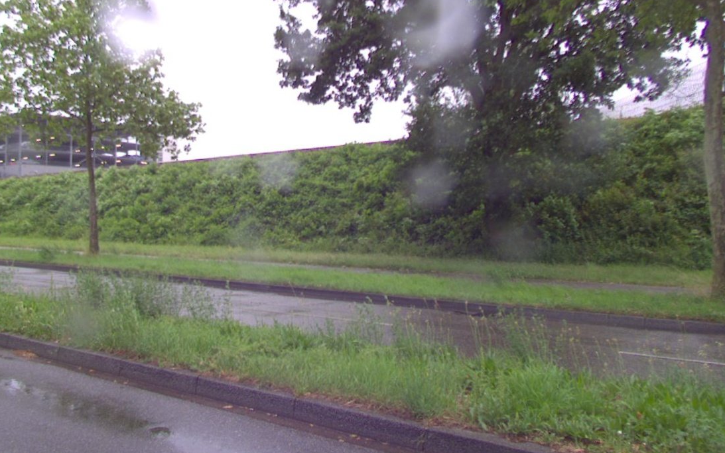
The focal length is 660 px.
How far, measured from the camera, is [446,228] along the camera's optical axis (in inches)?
1107

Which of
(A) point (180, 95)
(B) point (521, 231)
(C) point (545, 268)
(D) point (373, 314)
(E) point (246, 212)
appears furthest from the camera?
(E) point (246, 212)

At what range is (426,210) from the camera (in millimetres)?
25116

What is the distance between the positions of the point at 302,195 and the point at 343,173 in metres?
2.58

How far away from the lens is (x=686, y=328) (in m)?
10.9

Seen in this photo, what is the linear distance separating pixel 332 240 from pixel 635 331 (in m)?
19.6

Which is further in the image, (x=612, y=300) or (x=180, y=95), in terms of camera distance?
(x=180, y=95)

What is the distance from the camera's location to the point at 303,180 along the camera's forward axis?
37.1 metres

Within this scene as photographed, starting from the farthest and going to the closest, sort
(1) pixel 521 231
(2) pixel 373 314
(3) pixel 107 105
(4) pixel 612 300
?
(1) pixel 521 231 → (3) pixel 107 105 → (4) pixel 612 300 → (2) pixel 373 314

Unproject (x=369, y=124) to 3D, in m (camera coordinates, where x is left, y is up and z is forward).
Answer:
(-0.20, 3.54, 23.75)

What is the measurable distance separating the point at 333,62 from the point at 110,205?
2632 cm

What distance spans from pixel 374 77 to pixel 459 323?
10512mm

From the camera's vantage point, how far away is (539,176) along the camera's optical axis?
997 inches

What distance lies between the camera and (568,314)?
38.6 feet

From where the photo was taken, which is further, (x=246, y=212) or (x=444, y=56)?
(x=246, y=212)

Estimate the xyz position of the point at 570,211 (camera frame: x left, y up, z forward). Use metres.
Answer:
(-7.45, 0.57, 25.77)

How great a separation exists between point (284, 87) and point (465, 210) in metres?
8.04

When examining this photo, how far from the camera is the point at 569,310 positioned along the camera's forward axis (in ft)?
38.9

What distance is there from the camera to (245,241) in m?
32.6

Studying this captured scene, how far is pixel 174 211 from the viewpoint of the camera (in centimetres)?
3867

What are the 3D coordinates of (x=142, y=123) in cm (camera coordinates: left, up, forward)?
(761, 347, 2196)

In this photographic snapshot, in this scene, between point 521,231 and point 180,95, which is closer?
point 180,95

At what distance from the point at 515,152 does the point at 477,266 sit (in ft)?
14.5
